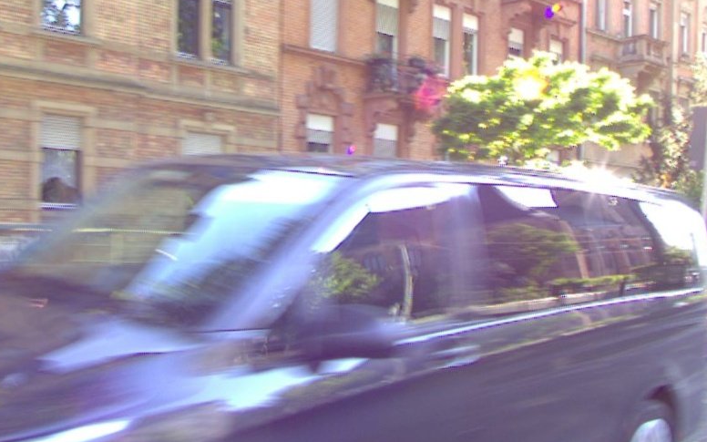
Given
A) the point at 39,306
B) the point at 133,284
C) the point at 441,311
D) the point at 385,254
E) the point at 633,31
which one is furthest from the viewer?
the point at 633,31

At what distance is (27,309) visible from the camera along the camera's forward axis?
121 inches

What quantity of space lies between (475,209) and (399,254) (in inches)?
16.0

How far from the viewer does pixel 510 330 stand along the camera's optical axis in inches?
160

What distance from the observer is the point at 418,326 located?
3.69 metres

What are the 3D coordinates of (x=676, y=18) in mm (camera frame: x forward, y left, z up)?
(39134, -12616, 7770)

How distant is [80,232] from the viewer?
4229 millimetres

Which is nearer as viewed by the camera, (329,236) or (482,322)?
(329,236)

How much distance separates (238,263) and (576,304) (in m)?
1.98

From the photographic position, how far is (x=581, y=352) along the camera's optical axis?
15.0 feet

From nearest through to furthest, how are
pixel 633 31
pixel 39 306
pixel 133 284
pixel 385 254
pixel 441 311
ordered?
pixel 39 306 < pixel 133 284 < pixel 441 311 < pixel 385 254 < pixel 633 31

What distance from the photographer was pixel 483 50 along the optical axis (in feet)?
95.1

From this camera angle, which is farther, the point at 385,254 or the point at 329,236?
the point at 385,254

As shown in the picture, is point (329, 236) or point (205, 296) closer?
point (205, 296)

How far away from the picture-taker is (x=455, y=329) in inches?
149

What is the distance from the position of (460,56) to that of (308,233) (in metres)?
25.3

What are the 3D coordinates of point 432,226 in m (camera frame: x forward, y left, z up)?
(4.04, -0.32, -0.03)

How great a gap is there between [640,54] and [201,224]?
32.9 m

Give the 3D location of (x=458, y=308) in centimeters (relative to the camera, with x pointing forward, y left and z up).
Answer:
(379, -41, -34)

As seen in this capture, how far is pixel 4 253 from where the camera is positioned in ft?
13.0

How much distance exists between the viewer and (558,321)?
434 cm

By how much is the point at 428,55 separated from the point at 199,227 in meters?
20.6

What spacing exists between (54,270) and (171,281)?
25.9 inches
